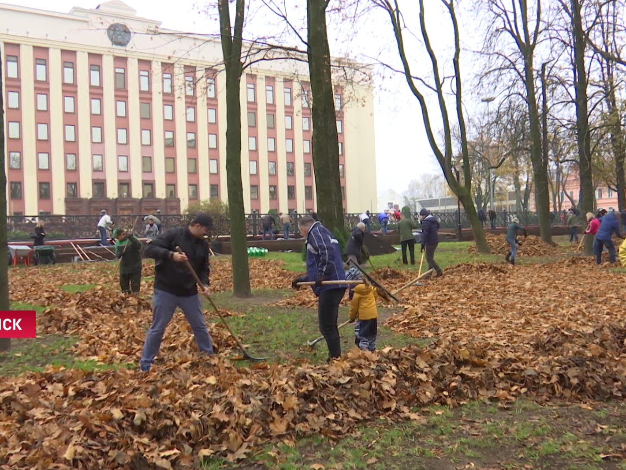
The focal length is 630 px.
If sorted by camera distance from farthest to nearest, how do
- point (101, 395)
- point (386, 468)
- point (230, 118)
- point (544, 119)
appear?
1. point (544, 119)
2. point (230, 118)
3. point (101, 395)
4. point (386, 468)

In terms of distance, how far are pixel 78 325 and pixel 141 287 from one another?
502 centimetres

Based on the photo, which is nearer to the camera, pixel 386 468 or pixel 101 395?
pixel 386 468

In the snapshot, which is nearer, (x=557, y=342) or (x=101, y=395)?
(x=101, y=395)

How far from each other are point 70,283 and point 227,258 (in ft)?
25.7

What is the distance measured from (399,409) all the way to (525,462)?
1293mm

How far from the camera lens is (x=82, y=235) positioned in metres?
29.5

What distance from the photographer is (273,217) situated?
29.9 m

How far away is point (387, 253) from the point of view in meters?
22.5

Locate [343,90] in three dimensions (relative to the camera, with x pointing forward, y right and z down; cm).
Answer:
(2126, 105, -490)

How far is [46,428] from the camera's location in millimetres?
4469

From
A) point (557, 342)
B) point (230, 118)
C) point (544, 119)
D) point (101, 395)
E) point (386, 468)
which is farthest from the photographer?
point (544, 119)

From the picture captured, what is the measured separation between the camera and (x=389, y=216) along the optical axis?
3542cm

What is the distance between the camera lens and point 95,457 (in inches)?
165

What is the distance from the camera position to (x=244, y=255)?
1281 centimetres

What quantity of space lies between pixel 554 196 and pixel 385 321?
162 feet

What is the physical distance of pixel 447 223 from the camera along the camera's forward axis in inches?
1464

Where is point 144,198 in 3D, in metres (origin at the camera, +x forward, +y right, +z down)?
(56.16, -14.87, -3.23)

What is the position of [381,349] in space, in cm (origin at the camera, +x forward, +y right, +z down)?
(708, 79, 130)

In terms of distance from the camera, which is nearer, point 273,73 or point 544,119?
point 544,119

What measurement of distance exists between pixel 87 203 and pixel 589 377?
5310cm

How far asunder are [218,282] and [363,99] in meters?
9.24

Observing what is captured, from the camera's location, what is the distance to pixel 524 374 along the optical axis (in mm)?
5699
